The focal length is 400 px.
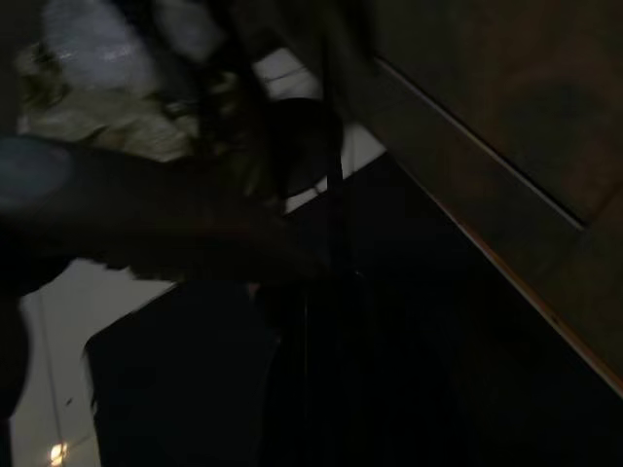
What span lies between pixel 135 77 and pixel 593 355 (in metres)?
0.892

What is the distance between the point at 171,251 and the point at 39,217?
0.094 meters

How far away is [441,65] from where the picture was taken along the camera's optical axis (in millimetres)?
484

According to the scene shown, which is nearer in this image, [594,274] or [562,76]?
[562,76]

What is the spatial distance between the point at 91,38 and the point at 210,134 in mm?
256

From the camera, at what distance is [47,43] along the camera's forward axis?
0.725 m

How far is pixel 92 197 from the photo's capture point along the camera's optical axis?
0.251 m

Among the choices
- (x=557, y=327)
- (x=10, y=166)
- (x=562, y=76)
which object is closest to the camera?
(x=10, y=166)

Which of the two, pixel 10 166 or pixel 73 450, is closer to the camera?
pixel 10 166

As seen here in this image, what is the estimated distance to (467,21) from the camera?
1.315ft

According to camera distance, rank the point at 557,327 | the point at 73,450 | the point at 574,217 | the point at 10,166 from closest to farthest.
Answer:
1. the point at 10,166
2. the point at 574,217
3. the point at 557,327
4. the point at 73,450

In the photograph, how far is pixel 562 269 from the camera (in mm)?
504

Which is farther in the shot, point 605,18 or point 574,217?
point 574,217

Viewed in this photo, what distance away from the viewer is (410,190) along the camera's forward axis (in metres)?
0.870

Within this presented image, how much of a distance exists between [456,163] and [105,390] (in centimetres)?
84.2

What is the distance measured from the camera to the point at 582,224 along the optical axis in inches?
16.59

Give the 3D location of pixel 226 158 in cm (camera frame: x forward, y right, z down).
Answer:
(77.3, -16.6, -13.7)

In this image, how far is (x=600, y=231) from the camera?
0.404 meters

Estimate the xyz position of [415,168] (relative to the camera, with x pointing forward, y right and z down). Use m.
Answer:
(0.820, 0.219, -0.123)

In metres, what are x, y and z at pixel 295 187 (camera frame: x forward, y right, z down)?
(0.951, -0.036, -0.098)

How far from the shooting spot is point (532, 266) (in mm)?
573

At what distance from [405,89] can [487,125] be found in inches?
7.10

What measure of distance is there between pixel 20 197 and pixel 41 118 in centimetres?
54.4
